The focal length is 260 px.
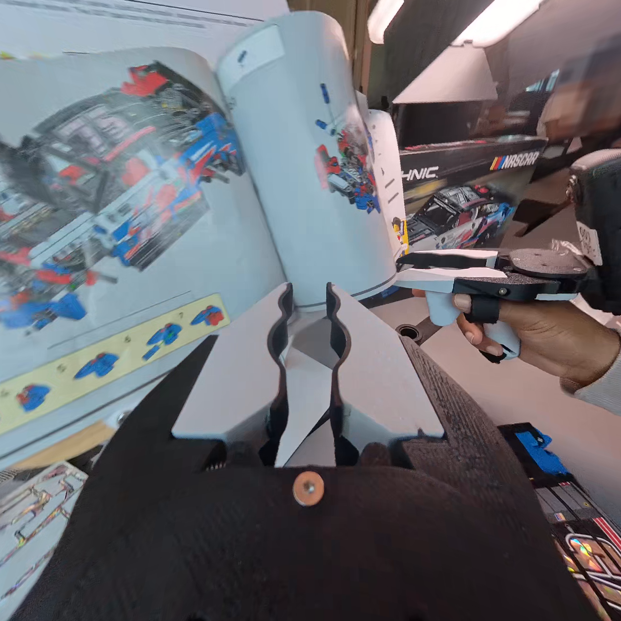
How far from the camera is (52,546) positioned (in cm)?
23.5

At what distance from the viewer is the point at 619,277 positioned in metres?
0.198

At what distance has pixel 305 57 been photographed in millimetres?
171

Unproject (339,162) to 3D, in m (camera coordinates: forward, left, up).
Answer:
(0.187, -0.021, 0.106)

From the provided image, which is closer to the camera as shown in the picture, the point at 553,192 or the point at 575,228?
the point at 575,228

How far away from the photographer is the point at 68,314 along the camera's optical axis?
0.495 feet

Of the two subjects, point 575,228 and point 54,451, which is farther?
point 575,228

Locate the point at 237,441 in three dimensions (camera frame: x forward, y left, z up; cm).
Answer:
(6.3, 1.8, -3.2)

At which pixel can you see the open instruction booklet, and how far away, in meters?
(117, 168), 0.156 meters

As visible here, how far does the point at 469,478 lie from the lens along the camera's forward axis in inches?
2.19

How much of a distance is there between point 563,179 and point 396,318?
3.982 ft

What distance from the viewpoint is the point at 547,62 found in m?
0.331

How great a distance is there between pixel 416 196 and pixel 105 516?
1.476ft

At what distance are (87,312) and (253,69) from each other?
0.622 feet

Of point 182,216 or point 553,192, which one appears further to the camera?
point 553,192

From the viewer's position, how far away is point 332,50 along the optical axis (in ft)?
0.579

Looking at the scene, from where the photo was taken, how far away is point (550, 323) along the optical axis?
0.705ft

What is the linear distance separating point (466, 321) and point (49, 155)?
0.341 m
